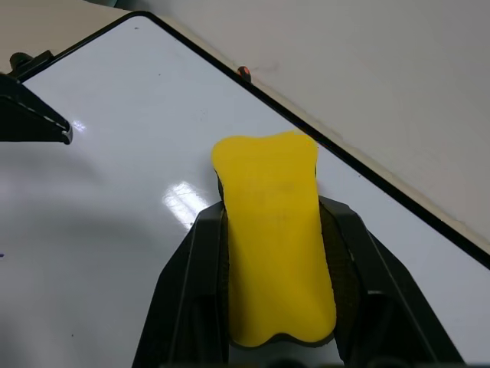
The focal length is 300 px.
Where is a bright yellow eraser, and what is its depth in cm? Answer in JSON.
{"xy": [279, 284], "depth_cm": 8.1}
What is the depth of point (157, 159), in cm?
14.1
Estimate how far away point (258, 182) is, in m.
0.095
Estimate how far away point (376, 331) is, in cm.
6.4
